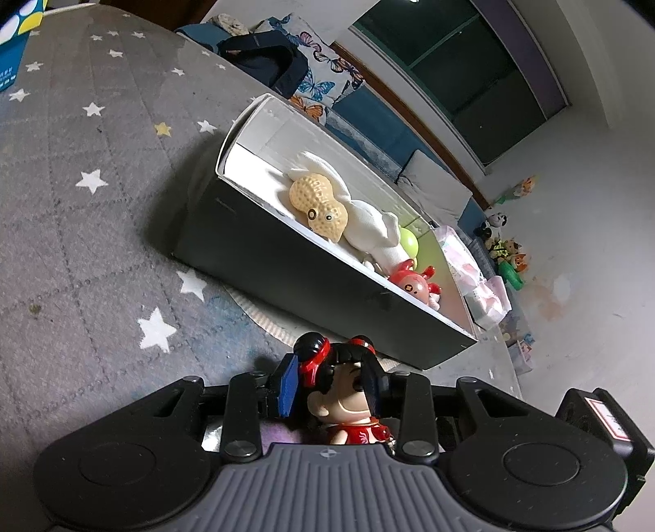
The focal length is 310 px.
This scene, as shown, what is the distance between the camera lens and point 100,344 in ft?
0.395

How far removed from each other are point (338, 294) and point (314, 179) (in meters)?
0.136

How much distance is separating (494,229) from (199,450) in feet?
9.247

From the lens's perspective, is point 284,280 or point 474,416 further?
point 284,280

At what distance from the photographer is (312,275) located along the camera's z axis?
0.623ft

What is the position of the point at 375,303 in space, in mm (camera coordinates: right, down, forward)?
(32, 11, 214)

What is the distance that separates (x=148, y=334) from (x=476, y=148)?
338.0cm

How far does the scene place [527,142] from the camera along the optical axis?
2.460 m

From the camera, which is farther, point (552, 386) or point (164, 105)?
point (552, 386)

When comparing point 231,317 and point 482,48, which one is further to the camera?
point 482,48

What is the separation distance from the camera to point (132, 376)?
0.412 feet

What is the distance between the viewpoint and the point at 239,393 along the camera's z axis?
0.087 metres

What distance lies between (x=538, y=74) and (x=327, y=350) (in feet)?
11.411

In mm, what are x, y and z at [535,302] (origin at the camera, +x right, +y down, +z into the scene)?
(1588, 113, 1970)

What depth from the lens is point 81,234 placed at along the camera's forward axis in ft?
0.444

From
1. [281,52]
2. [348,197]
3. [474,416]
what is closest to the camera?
[474,416]

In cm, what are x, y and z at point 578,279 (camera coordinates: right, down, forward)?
(187.0, -6.2, 172.4)

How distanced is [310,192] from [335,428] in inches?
8.30

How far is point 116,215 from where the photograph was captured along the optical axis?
0.160m

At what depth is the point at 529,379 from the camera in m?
1.788

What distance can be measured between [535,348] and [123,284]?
2399 millimetres

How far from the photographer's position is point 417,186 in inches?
77.63

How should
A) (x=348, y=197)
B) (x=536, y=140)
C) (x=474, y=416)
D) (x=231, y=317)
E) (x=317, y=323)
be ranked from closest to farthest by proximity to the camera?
(x=474, y=416) → (x=231, y=317) → (x=317, y=323) → (x=348, y=197) → (x=536, y=140)
